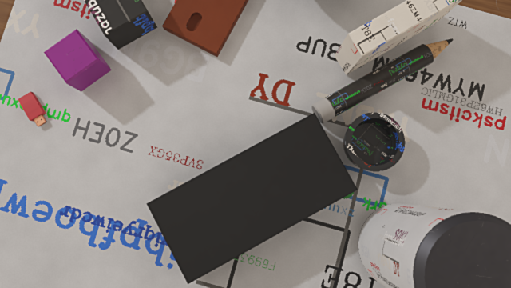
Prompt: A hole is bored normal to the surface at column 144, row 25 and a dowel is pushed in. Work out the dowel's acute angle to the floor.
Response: 0 deg

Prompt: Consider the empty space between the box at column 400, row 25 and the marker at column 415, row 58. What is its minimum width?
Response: 0.9 centimeters

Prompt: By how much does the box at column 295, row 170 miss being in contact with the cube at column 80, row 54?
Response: 10.9 centimeters

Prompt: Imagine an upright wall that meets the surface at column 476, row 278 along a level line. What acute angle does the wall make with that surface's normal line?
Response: 0 deg

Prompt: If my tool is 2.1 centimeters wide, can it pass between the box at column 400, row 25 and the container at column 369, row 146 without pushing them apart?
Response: yep

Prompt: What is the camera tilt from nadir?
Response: 6 deg

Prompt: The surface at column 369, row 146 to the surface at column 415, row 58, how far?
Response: 7.8 centimeters

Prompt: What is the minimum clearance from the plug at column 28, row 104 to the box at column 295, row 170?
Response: 10.9 centimeters

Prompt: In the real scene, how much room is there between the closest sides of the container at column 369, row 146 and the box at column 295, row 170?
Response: 1.0 centimeters

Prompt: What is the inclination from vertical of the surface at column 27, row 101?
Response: 89 deg

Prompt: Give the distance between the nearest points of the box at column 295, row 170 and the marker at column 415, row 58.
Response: 0.5 centimeters

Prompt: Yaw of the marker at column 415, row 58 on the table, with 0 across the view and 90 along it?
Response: 29 deg

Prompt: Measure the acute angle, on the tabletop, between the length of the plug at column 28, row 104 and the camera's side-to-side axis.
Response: 58 deg

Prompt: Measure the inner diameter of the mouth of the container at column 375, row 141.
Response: 3.7 centimeters

